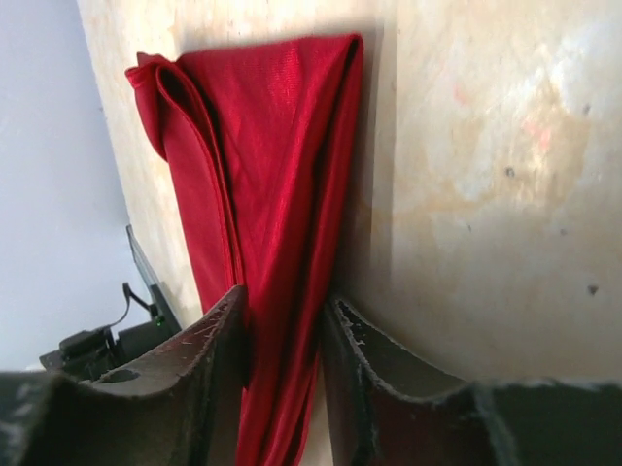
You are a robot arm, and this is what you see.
Camera distance of the spot at pixel (380,341)? Use a full sentence.
From the look of it, the spot at pixel (380,341) is 9.5 cm from the camera.
If you measured straight from the spot at pixel (452,340) to the spot at pixel (442,198) with a ruler, what would you get? Use a full sentence.
The Euclidean distance from the spot at pixel (452,340) to the spot at pixel (442,198) measures 3.5 cm.
For the spot at pixel (204,150) and the spot at pixel (135,257), whose distance to the camera is larger? Use a full sentence.
Of the spot at pixel (204,150) and the spot at pixel (135,257), the more remote from the camera is the spot at pixel (135,257).
Tell me the distance from the viewpoint to the spot at pixel (442,198). Use a full sentence.
From where the picture was taken, the spot at pixel (442,198) is about 9.4 cm away.
Taking depth into account, what's the distance between the spot at pixel (362,267) and the spot at pixel (380,341)? Use a full sentence.
A string stretched from the spot at pixel (362,267) to the spot at pixel (380,341) would measure 3.6 cm.
